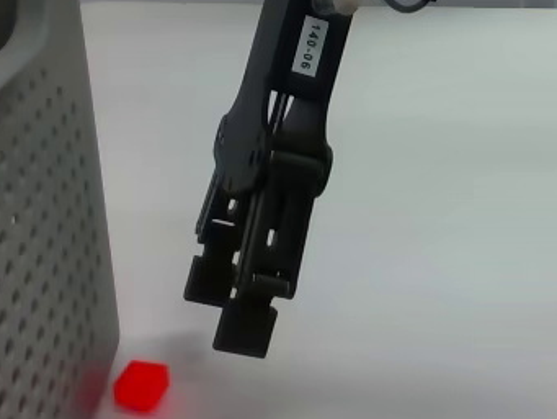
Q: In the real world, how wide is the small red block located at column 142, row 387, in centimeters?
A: ~2 centimeters
